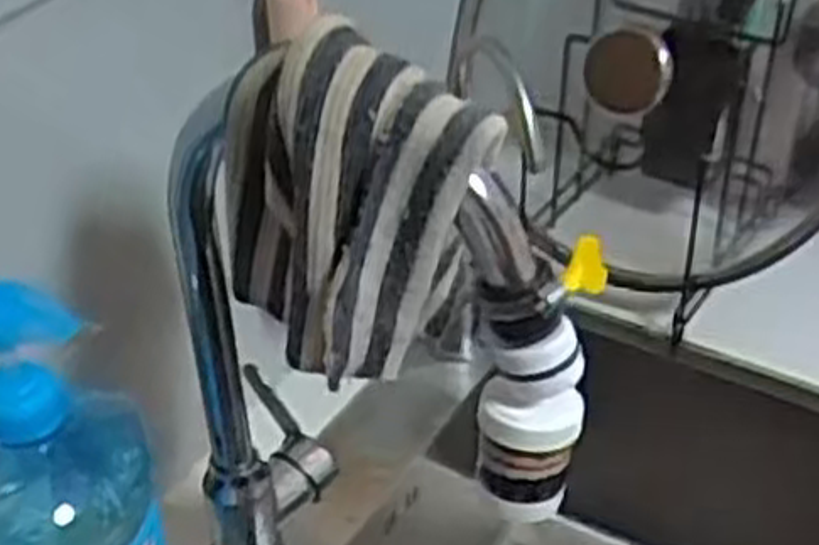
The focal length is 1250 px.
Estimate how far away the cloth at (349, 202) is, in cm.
51.1
